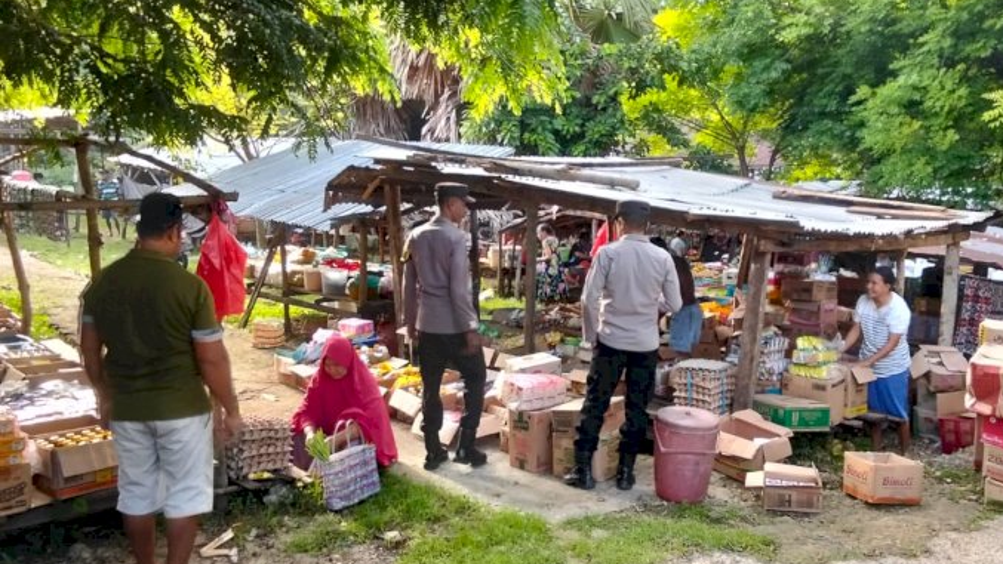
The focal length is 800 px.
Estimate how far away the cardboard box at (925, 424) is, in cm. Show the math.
Endpoints: (925, 406), (925, 437)
Physical size ≈ 31.0 cm
Apparent size = 437 − 406 = 31 px
Depth = focal length × physical size / apparent size = 800 × 31.0 / 31 = 800.0 cm
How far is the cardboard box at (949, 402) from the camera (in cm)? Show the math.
Endpoints: (935, 404), (965, 404)
Physical size ≈ 30.0 cm
Apparent size = 965 − 935 = 30 px
Depth = focal length × physical size / apparent size = 800 × 30.0 / 30 = 800.0 cm
